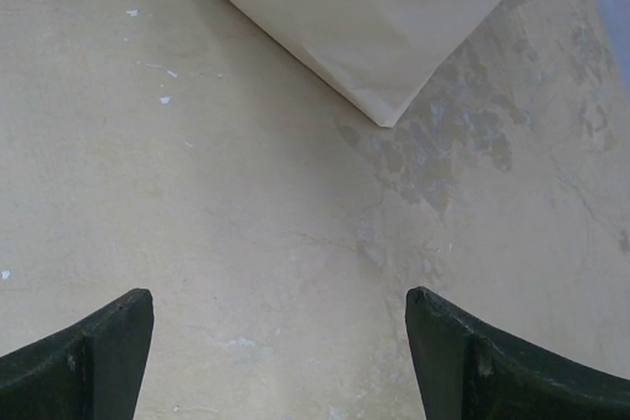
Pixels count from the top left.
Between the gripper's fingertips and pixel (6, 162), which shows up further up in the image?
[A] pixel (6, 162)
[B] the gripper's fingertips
A
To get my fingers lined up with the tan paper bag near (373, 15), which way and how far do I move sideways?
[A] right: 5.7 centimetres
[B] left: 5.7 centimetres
A
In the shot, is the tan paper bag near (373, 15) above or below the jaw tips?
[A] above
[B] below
A
